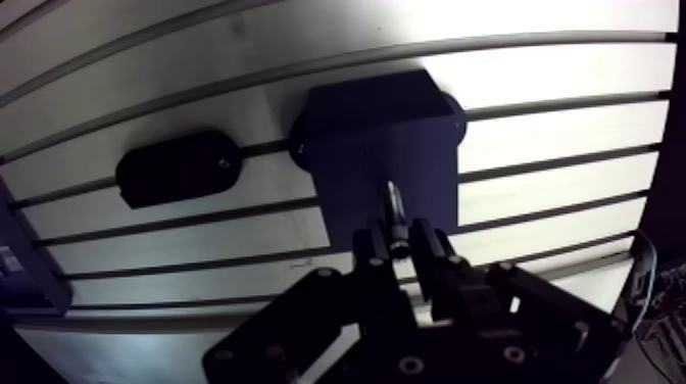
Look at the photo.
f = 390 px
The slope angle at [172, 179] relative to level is 13°.
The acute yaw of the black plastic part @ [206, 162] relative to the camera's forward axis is 83°.
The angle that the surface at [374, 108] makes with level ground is 88°.
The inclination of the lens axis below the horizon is 56°.
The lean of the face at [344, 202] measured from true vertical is 90°.
